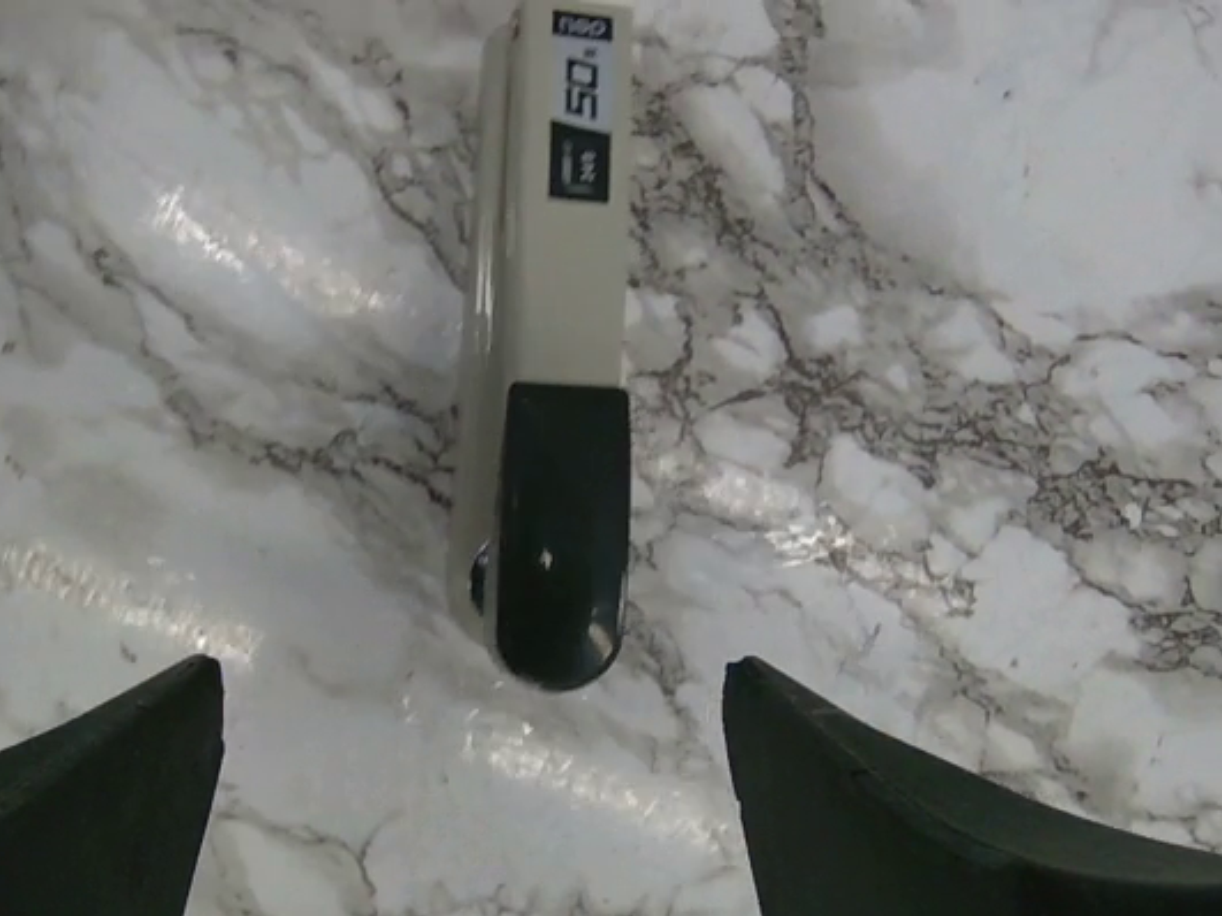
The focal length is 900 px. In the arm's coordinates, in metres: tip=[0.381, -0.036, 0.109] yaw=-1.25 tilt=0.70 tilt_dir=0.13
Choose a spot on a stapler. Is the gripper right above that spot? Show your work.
Stapler: at (539, 518)
Going straight down, the gripper lands at: (433, 569)
Gap right in the picture ≈ 0.018 m
Gap up in the picture ≈ 0.020 m
Picture right, in the arm's axes = (cos(yaw), sin(yaw)) = (cos(-1.25), sin(-1.25)) = (0.315, -0.949)
Picture up, in the arm's axes = (-sin(yaw), cos(yaw)) = (0.949, 0.315)
Move = gap right × picture right + gap up × picture up = 0.018 × (0.315, -0.949) + 0.020 × (0.949, 0.315) = (0.025, -0.011) m
Target = tip + move = (0.381, -0.036) + (0.025, -0.011) = (0.406, -0.047) m
Distance to move = √(0.025² + (-0.011)²) = 0.027 m
Lined up (within 0.02 m)? 0.027 ≥ 0.02, so no
